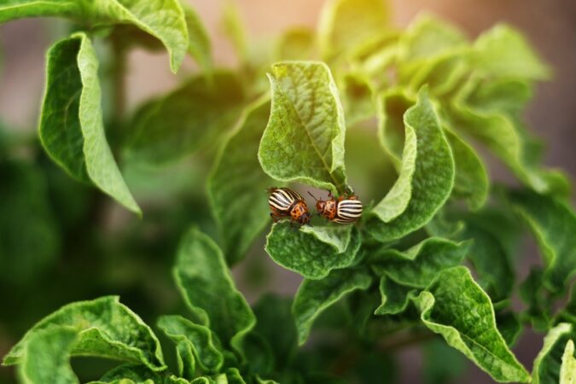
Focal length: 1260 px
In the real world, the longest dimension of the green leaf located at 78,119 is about 42 mm.
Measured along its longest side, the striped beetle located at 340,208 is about 10 mm.
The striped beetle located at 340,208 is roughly 6 mm across.
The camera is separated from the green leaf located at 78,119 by 289 mm.
